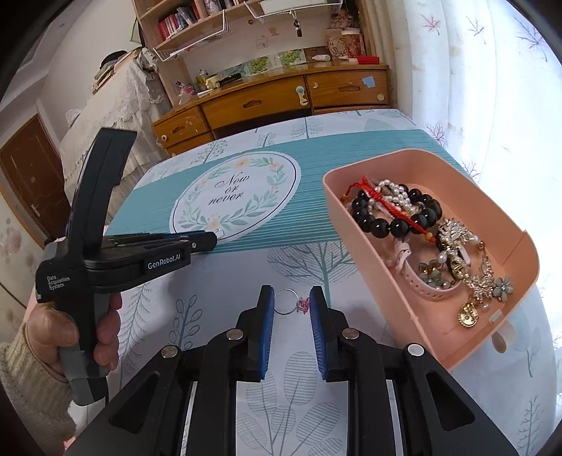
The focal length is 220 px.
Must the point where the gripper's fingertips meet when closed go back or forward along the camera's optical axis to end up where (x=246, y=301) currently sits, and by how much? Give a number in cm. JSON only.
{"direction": "forward", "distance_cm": 4.8}

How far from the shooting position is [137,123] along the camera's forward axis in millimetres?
902

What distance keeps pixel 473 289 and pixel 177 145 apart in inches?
50.47

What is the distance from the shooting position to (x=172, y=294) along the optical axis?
7.86 inches

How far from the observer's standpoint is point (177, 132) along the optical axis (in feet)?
3.019

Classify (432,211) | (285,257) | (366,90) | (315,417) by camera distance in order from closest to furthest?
(315,417) → (432,211) → (285,257) → (366,90)

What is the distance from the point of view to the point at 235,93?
0.767m

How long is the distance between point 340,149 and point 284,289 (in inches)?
9.14

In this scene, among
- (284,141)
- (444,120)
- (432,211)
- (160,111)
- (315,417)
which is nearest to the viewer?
(315,417)

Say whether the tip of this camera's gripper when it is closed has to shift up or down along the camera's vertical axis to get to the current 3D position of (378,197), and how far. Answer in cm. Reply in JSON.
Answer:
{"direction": "up", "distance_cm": 6.9}

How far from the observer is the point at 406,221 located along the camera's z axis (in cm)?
13.9

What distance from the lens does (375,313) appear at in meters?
0.145

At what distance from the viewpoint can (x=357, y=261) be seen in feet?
0.552

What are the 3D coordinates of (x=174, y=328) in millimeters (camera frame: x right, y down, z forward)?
(-111, 83, 173)

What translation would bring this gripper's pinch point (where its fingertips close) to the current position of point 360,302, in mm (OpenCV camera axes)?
(52, 10, 24)

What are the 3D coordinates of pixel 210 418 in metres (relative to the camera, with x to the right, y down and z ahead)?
(-0.021, 0.047, 0.040)

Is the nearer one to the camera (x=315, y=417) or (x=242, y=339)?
(x=242, y=339)

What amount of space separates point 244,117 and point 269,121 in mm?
122

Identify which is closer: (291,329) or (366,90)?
(291,329)

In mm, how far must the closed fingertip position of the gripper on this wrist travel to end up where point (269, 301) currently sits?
28

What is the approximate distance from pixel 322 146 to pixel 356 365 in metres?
0.322

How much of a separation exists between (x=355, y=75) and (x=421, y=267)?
2.828 feet

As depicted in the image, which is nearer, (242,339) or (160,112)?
(242,339)

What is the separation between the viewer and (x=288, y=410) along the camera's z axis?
0.113 meters

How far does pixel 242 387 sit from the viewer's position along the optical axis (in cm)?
13.0

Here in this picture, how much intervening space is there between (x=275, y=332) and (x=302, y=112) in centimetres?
91.8

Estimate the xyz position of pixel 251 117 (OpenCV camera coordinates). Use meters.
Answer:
(-0.179, -0.567, 0.860)
